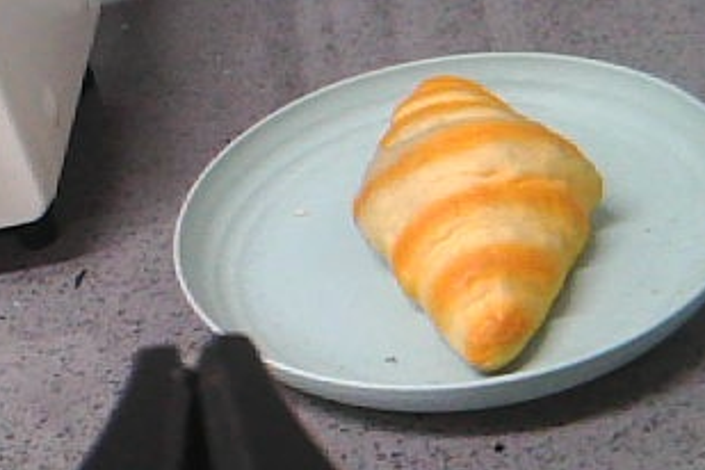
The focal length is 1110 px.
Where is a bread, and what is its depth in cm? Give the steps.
Location: (475, 201)
Edge pixels: (371, 160), (565, 280)
Apparent size = √((565 - 371)² + (280 - 160)²) = 228 px
Actual size ≈ 7.7 cm
Depth = focal length × actual size / apparent size = 1110 × 7.7 / 228 = 37.5 cm
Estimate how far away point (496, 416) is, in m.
0.33
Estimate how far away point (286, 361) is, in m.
0.37
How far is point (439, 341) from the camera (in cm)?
36.2
